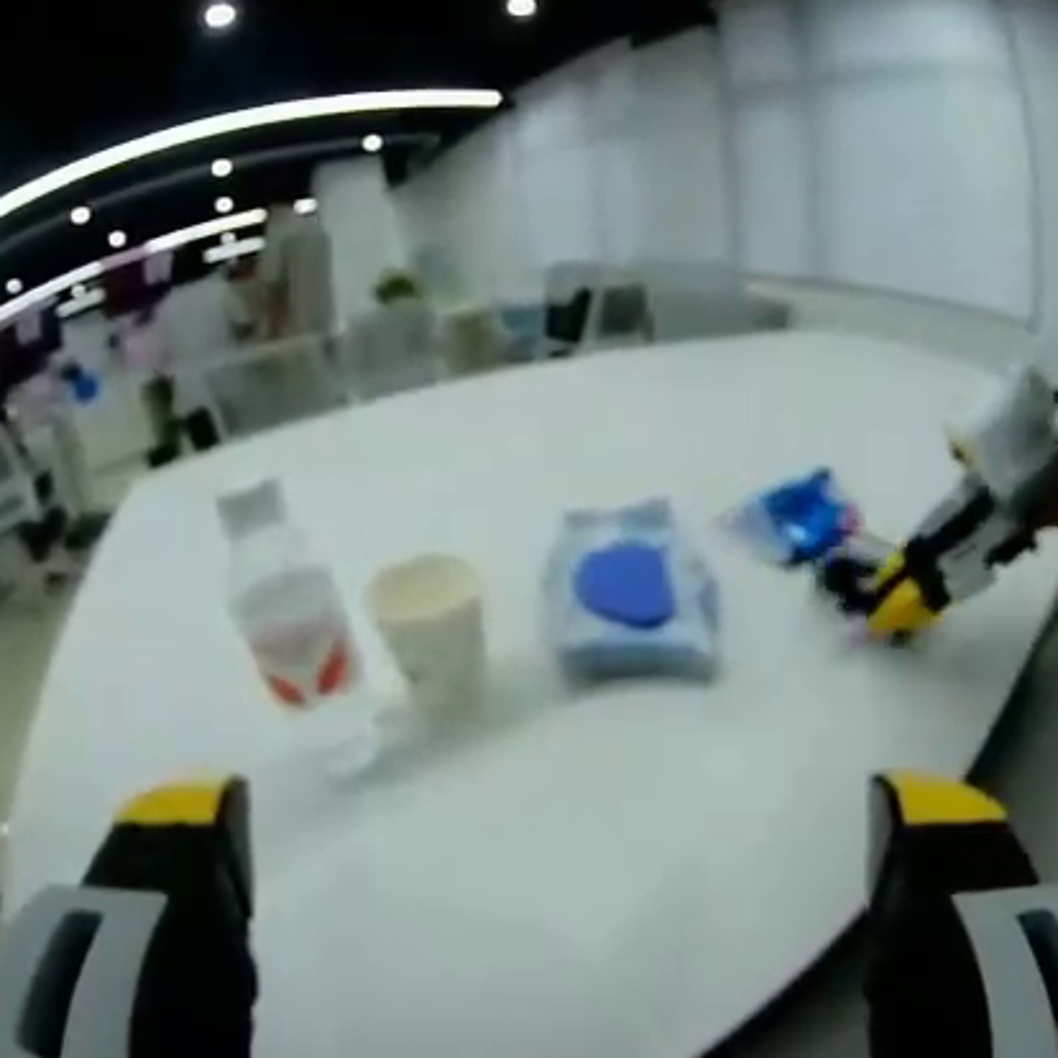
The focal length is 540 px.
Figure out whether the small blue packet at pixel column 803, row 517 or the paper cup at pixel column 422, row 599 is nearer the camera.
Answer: paper cup
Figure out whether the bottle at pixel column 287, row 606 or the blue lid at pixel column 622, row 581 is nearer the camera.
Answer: bottle
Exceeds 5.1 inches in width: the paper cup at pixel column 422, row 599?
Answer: Nope
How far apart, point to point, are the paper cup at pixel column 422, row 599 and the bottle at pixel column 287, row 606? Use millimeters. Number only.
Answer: 89
